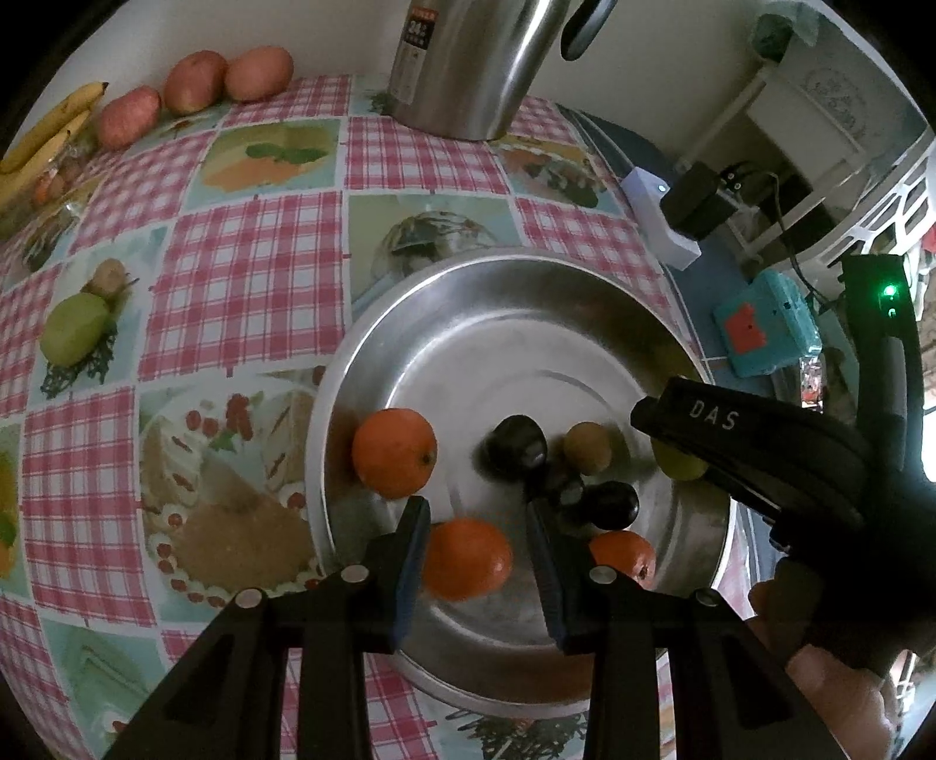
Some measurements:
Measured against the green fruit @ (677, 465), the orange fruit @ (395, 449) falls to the left in the image.
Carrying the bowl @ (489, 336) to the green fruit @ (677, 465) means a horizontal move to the right in the frame.
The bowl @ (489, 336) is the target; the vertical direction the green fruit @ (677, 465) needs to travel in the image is up.
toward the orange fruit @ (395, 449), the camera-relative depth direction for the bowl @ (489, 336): closer
